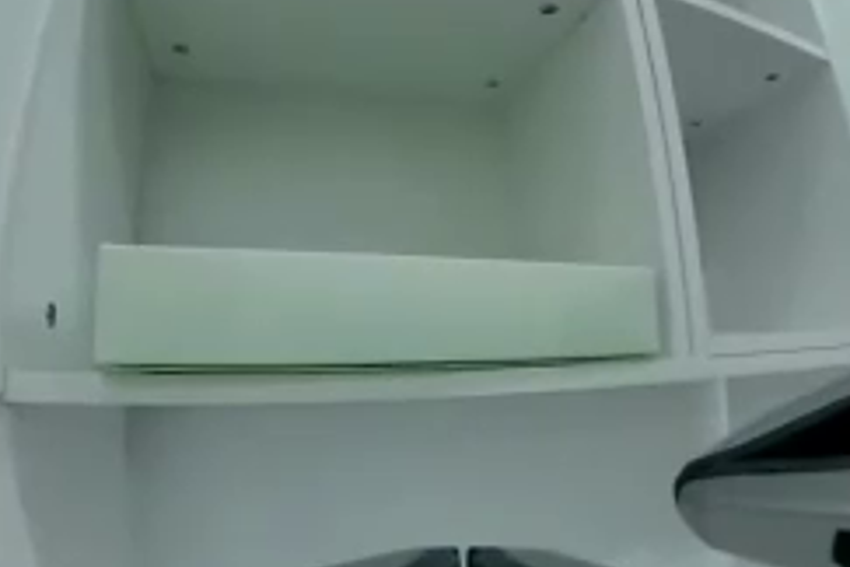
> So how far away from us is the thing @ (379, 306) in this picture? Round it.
It's 26 centimeters away.
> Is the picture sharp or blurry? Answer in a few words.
Somewhat blurry and soft
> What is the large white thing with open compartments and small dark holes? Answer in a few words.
A white shelving unit
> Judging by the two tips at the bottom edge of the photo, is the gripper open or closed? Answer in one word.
Closed
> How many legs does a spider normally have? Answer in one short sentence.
A spider normally has eight legs.
